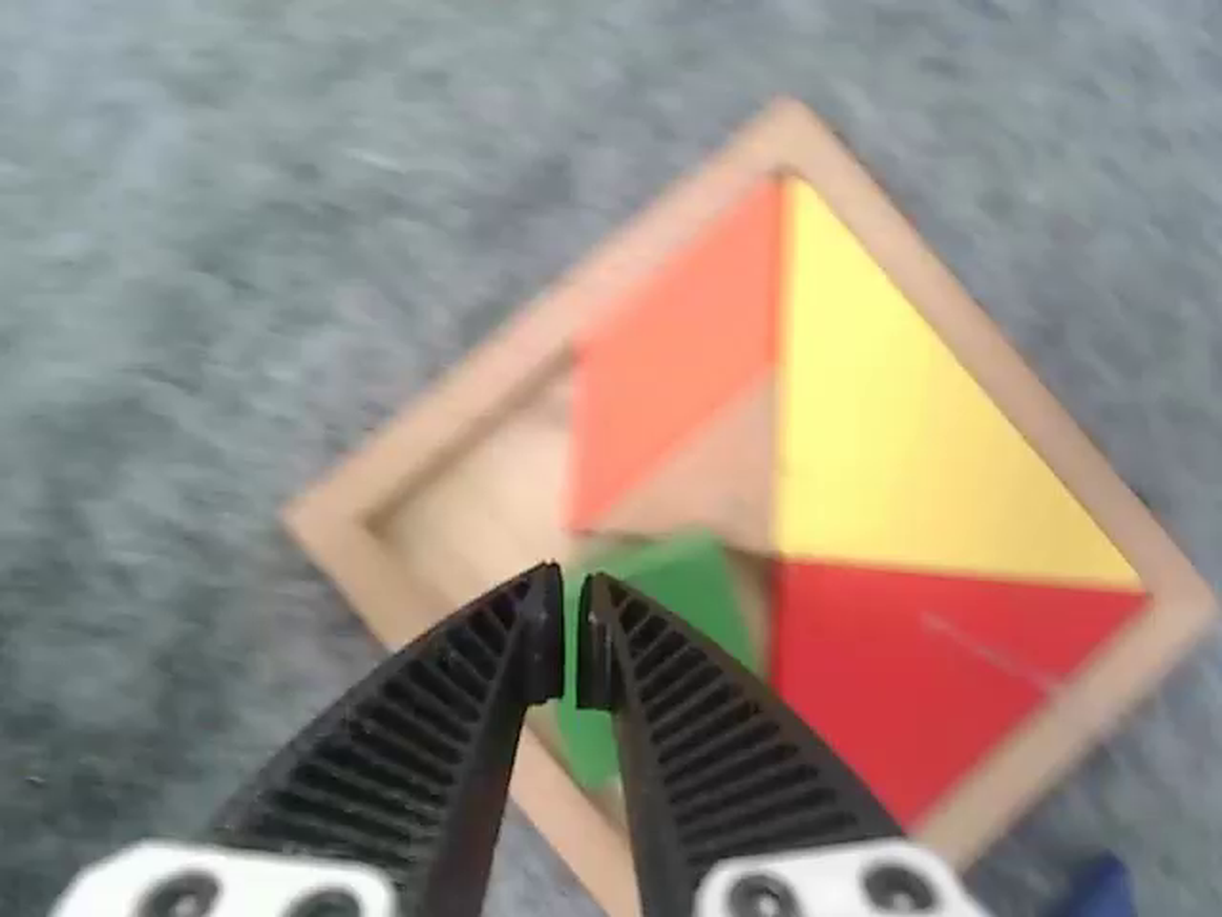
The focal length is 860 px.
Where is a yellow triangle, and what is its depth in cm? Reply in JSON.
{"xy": [905, 469], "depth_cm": 15.8}
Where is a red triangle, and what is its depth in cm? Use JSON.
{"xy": [913, 669], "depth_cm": 15.5}
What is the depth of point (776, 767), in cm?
8.9
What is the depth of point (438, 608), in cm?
15.6
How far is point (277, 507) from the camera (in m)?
0.160
